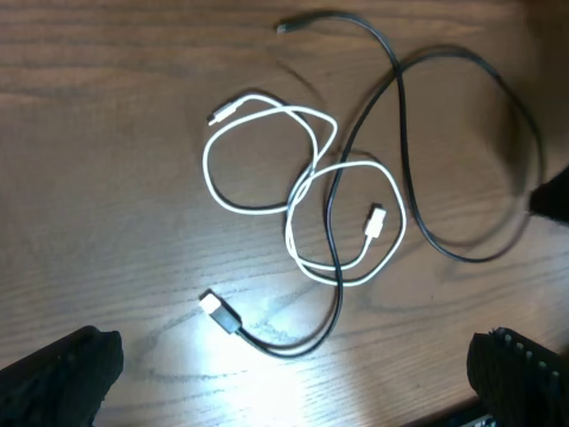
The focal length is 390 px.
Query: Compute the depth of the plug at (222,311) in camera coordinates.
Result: 12.9 inches.
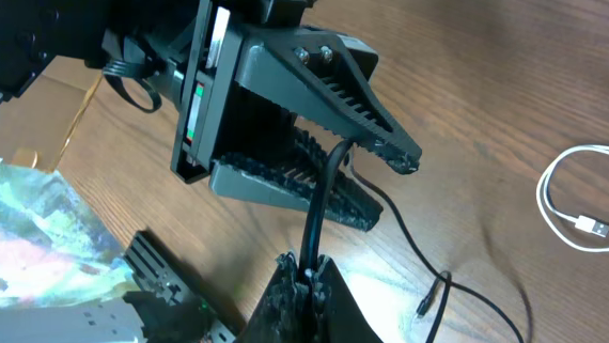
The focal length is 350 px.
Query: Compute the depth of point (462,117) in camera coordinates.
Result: 17.1 inches.
